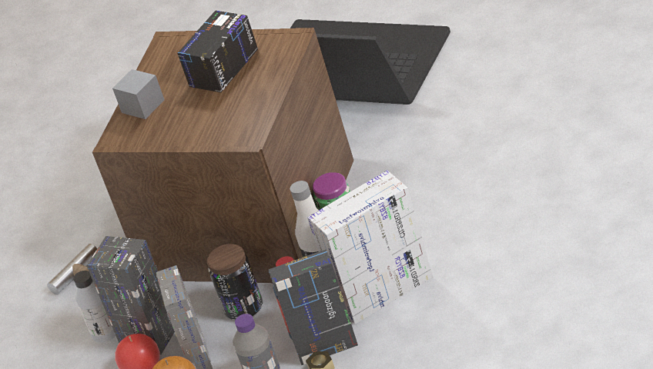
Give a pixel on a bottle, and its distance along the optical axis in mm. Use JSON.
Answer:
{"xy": [92, 308], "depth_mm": 3671}

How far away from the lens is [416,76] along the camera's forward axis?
4.058 metres

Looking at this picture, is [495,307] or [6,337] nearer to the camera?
[495,307]

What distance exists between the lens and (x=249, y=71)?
12.161 ft

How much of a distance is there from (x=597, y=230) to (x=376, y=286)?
381 millimetres

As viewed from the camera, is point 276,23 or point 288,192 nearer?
point 288,192

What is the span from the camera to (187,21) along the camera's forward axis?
4401mm

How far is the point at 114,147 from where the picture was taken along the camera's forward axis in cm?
363.3

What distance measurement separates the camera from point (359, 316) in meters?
3.601

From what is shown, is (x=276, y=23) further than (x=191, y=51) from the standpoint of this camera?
Yes

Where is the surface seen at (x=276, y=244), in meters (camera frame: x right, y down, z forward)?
(-0.084, 0.101, 3.666)

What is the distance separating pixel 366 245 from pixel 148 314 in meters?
0.383

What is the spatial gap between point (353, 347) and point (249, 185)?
12.29 inches

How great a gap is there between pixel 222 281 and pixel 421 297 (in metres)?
0.329

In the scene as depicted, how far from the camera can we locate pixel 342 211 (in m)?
3.514

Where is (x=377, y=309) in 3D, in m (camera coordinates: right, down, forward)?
(0.084, 0.206, 3.615)

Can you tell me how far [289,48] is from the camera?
372.8 centimetres

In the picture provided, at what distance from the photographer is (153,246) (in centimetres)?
375.2
